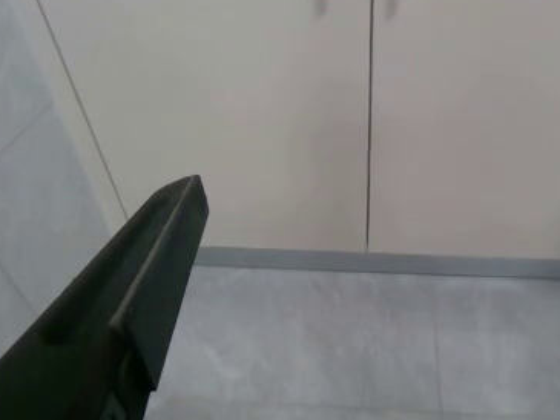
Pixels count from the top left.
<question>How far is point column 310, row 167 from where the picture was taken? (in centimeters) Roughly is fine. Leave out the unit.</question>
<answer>78</answer>
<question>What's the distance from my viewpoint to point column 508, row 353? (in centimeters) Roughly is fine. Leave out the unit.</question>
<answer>83</answer>
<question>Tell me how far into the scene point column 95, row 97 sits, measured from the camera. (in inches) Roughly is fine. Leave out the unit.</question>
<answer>30</answer>
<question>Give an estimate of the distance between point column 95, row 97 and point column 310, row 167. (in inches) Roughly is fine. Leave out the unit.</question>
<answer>13</answer>
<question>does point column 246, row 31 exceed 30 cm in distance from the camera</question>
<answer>Yep</answer>
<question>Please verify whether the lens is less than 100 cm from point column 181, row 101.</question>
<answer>Yep</answer>
